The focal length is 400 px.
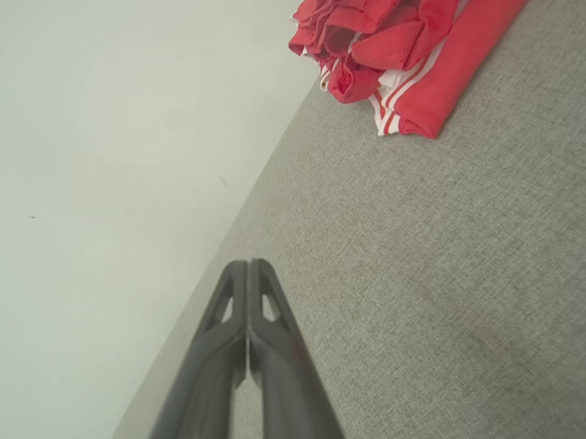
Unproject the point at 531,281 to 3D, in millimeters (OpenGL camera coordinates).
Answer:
(91, -24, -155)

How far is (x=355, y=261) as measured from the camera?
25.1cm

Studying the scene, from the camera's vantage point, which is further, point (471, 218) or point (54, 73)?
point (54, 73)

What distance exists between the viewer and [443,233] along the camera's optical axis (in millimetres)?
201

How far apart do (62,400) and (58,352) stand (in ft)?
0.418

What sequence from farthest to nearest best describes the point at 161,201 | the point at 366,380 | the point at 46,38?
the point at 161,201, the point at 46,38, the point at 366,380

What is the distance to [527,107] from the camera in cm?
19.4

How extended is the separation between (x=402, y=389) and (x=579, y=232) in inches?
3.75

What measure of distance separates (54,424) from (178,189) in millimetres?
596

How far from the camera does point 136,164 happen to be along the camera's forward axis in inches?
23.68

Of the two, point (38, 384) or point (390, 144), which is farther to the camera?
point (38, 384)

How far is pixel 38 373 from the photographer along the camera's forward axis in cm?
70.5

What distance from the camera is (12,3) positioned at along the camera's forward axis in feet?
1.629

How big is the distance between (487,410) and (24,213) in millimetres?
679

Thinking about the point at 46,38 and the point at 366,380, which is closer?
the point at 366,380

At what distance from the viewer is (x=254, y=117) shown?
1.995 ft

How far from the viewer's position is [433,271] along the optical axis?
194 millimetres

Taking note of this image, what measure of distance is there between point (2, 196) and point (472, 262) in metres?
0.666

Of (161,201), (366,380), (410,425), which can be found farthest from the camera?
(161,201)

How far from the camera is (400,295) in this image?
20.4 cm

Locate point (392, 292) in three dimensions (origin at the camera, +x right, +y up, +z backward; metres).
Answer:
(0.052, -0.038, -0.210)

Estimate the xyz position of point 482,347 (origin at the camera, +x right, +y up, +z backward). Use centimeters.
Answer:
(7.5, -5.1, -15.8)

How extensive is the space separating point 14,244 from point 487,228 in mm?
693
